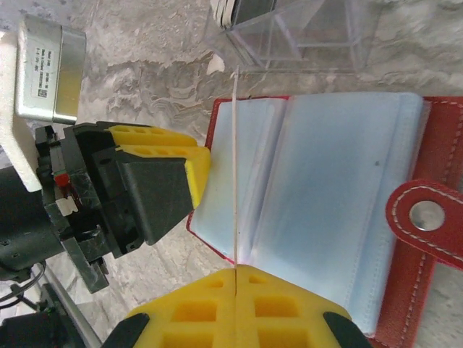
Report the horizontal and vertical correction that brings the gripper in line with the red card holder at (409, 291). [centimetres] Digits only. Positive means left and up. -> (-6.8, -1.6)
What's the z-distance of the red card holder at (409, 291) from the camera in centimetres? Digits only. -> 10.9
